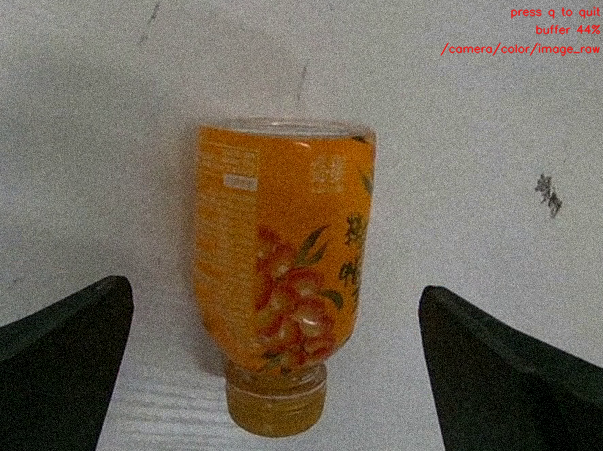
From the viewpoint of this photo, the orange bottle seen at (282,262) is 6.6 in away.
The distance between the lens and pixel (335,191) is 6.6 in.
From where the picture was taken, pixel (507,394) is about 3.4 in away.
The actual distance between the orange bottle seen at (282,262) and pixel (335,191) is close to 1.1 in.
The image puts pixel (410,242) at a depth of 10.5 in.
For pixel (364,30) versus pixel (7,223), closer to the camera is pixel (7,223).
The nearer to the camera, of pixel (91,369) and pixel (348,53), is pixel (91,369).
